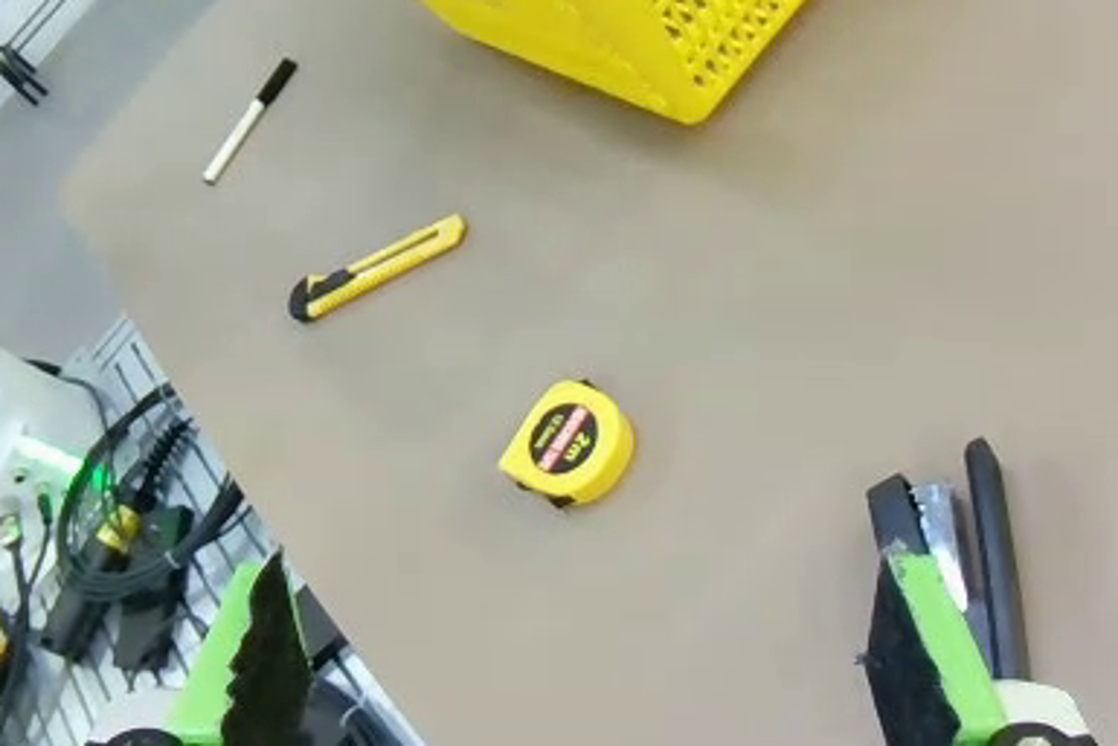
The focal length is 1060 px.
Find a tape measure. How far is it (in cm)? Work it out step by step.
Position in the image: (567, 457)
Edges: (544, 494), (605, 398)
Span in pixels = sqrt((605 - 544)^2 + (494 - 398)^2) = 114 px
Actual span: about 5.6 cm
Depth = focal length * actual span / span in pixels = 1060 * 5.6 / 114 = 52.1 cm
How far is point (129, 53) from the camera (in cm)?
368.6
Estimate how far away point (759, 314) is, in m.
0.531
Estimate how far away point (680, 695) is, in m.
0.438
